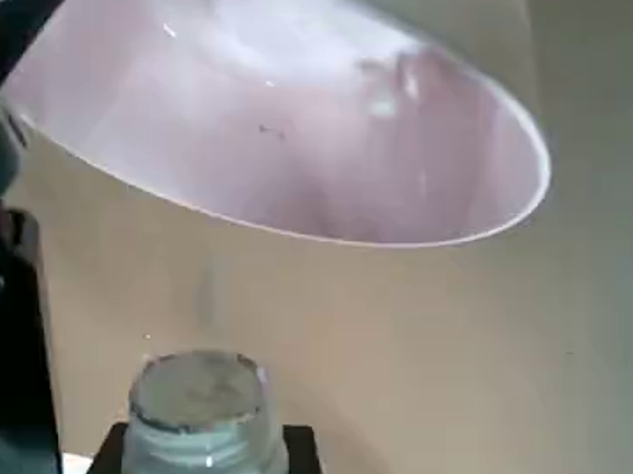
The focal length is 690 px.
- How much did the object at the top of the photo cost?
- The photo doesn't show its price, so I can't tell.
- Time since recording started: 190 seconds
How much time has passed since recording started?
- 190 seconds
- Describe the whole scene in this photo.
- A glossy, pale pink bowl-like object with a thin rim fills much of the top of the view. Below it, towards the lower left, is a pale, round-topped object with dark parts on either side. Behind them is a plain tan surface, and more dark parts show along the left edge.
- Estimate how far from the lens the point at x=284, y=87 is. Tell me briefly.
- It's roughly 20.4 cm from the lens.
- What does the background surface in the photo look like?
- A plain tan or beige surface
